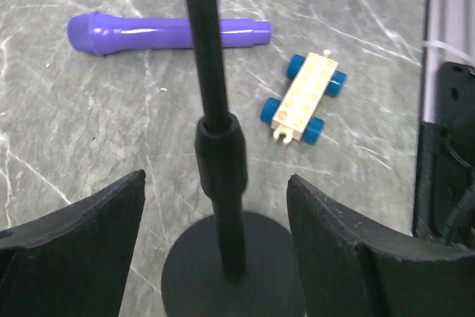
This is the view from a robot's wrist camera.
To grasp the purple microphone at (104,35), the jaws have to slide left.
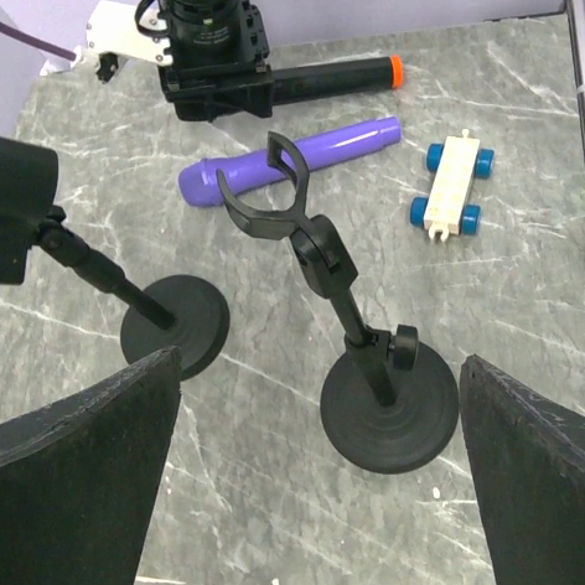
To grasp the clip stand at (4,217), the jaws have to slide left.
